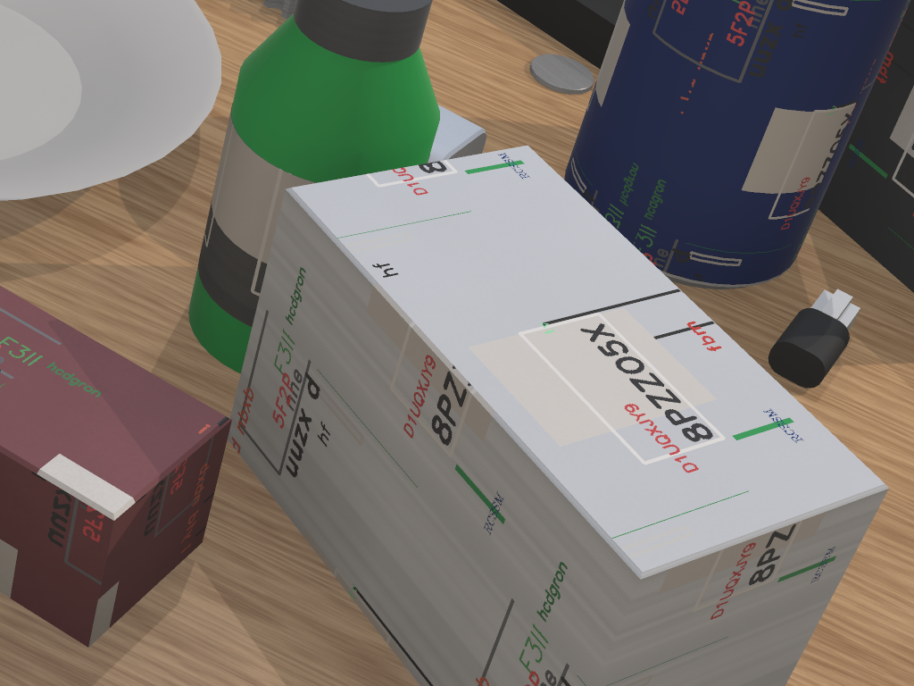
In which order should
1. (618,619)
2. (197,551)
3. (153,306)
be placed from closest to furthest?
1. (618,619)
2. (197,551)
3. (153,306)

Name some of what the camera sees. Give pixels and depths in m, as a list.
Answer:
- plug [814, 339]: 0.536 m
- box [535, 439]: 0.370 m

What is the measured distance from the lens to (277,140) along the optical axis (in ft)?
1.45

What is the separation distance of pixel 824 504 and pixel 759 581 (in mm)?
20

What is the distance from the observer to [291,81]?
43.9cm

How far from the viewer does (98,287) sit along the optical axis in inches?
19.40

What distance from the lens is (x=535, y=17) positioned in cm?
66.3

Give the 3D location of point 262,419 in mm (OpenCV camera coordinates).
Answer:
(-44, 17, 444)

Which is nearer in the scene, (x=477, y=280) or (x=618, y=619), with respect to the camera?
(x=618, y=619)

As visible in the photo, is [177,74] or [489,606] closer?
[489,606]

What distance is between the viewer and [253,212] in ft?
1.49

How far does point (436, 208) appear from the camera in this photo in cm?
42.4

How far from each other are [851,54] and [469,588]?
0.20m

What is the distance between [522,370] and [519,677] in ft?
0.20

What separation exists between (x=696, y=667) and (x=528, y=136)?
25.4 cm

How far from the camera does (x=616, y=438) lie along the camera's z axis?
0.38m

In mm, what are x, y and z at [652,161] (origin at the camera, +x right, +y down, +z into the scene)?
(55, -51, 540)

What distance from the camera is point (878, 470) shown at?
0.52m
